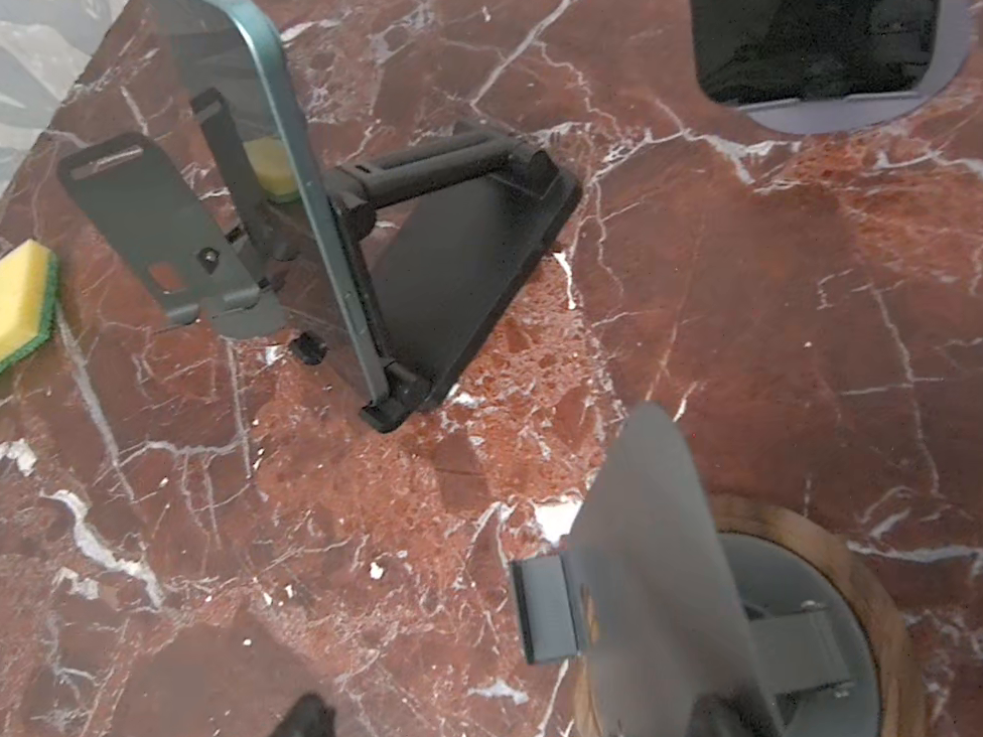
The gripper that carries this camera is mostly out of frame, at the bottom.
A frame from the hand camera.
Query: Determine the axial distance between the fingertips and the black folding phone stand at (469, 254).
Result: About 21.8 cm
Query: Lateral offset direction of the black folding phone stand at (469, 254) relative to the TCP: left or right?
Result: Left
